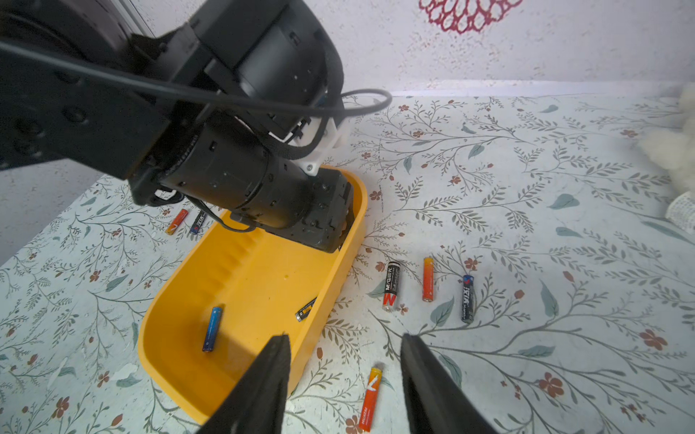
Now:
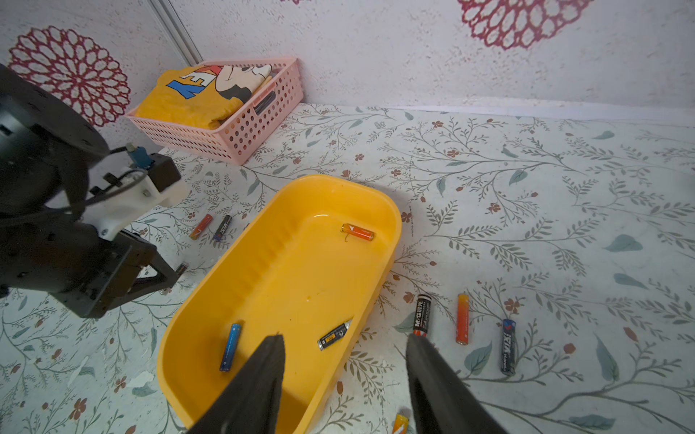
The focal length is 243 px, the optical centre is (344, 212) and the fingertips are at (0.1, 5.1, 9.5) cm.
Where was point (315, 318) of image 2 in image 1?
[293, 294]
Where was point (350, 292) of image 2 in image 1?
[326, 268]
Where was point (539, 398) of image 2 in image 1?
[494, 338]
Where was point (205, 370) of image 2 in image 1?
[188, 352]
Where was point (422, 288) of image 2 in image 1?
[392, 257]
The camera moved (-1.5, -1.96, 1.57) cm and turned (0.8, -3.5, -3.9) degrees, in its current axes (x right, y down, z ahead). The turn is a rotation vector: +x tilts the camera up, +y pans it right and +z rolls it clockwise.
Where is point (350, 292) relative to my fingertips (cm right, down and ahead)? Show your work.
Same point in image 1: (326, 268)
Lens distortion: small
With the camera's turn undone = (326, 268) rotated by (-0.8, 3.5, 3.9) degrees = (337, 271)
Parallax in y = 271 - 292 = -21 px
Pixels from centre = 271 - 212 = 59 px
Depth = (focal length * move down - pixels from centre * move ahead) / parallax = (243 * (-1.96) - 59 * 1.57) / (-21) = (-476.28 - 92.63) / (-21) = -568.91 / (-21) = 27.1 cm
Right of the camera ~ 0.7 cm
Down from the camera ~ 8.3 cm
Offset = (right, down, depth) - fingertips = (0.7, 8.3, 27.1) - (0.1, 5.1, 9.5) = (0.6, 3.2, 17.6) cm
Would closing now pinch that exact spot? no
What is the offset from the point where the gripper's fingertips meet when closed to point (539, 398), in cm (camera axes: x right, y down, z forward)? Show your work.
Same point in image 1: (494, 338)
Lens distortion: small, but non-square pixels can throw off triangulation
Depth by eye ~ 19.5 cm
Right of the camera ~ 15.7 cm
Down from the camera ~ 13.9 cm
Offset = (right, down, depth) - fingertips = (15.7, 13.9, 19.5) - (0.1, 5.1, 9.5) = (15.6, 8.8, 10.0) cm
Would closing now pinch that exact spot? no
